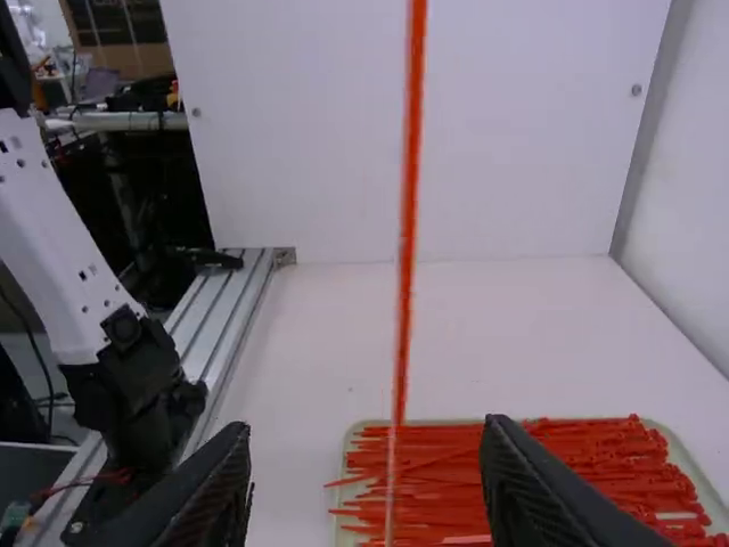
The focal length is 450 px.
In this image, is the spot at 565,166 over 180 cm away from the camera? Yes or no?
no

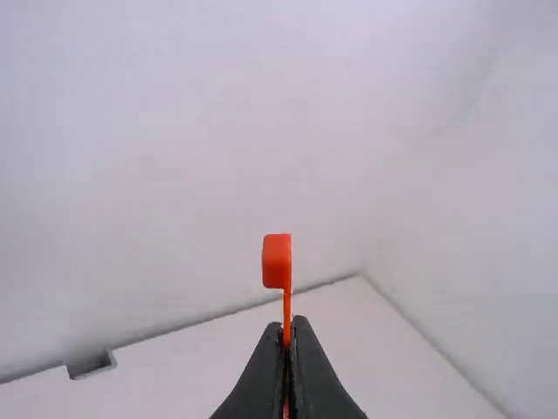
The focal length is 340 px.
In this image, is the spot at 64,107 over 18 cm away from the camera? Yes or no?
yes

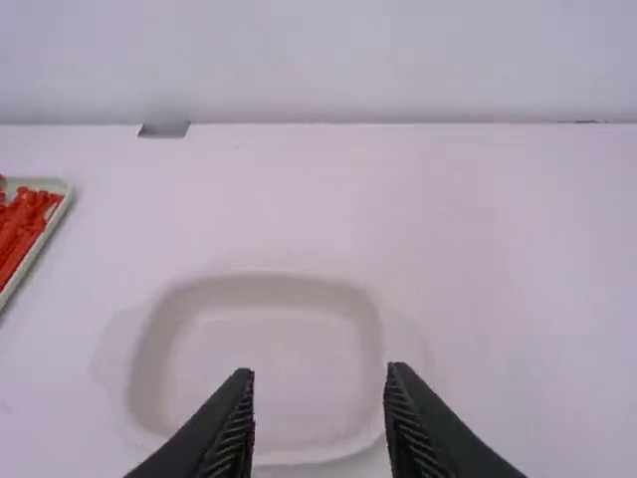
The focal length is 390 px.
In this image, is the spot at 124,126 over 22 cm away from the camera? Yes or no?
yes

